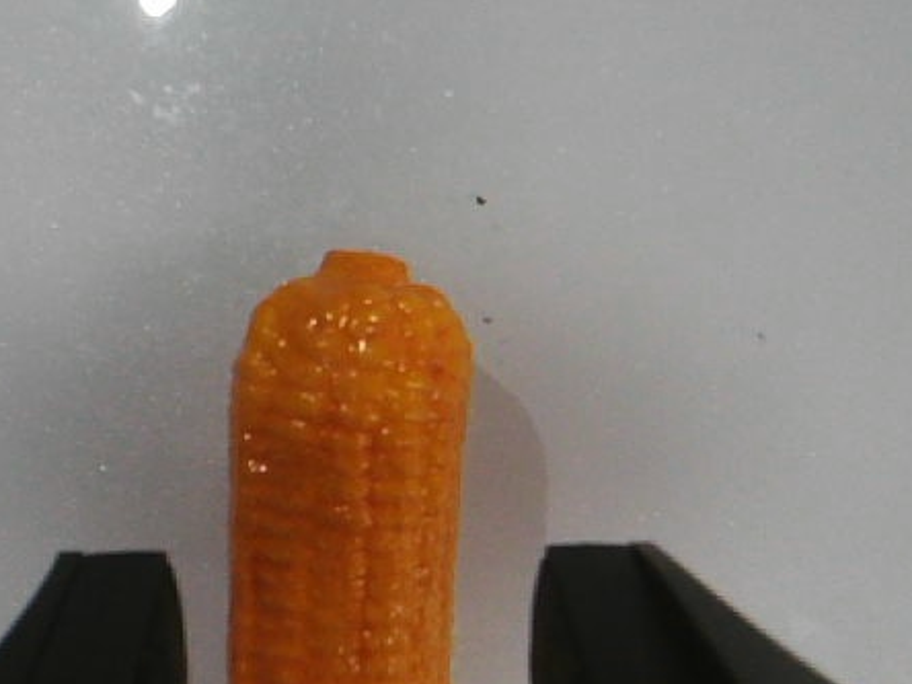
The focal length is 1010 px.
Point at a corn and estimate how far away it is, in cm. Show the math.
Location: (354, 364)
Edges: (233, 559), (455, 561)
Size in the image = sqrt((455 - 233)**2 + (561 - 559)**2) = 222 px
Actual size ~ 4.1 cm
Depth = focal length * actual size / size in the image = 1010 * 4.1 / 222 = 18.7 cm
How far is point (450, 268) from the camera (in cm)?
22.4
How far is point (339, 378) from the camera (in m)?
0.180
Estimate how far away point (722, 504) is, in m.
0.209
